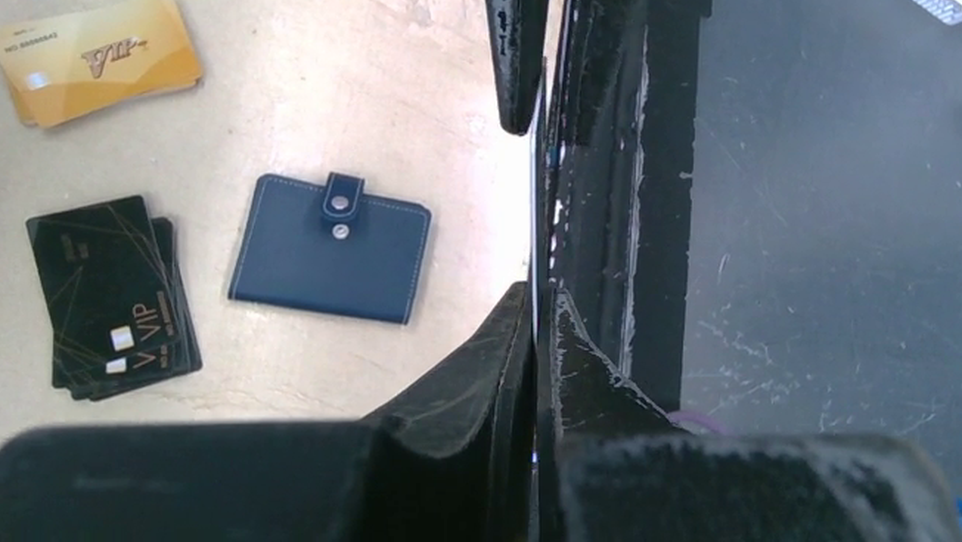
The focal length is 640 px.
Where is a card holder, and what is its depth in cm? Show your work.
Pixel: (331, 257)
Edge pixels: (247, 228), (421, 264)
Span in pixels = √((421 − 247)² + (264 − 228)²) = 178 px
Real span ≈ 10.3 cm
Depth = focal length × real span ÷ span in pixels = 640 × 10.3 ÷ 178 = 37.0 cm
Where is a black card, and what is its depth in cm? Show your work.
Pixel: (96, 253)
Edge pixels: (84, 208), (116, 357)
Span in pixels = √((116 − 84)² + (357 − 208)²) = 152 px
Real span ≈ 8.3 cm
Depth = focal length × real span ÷ span in pixels = 640 × 8.3 ÷ 152 = 34.9 cm
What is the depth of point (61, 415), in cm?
32.9
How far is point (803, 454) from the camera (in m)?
0.03
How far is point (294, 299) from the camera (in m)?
0.37
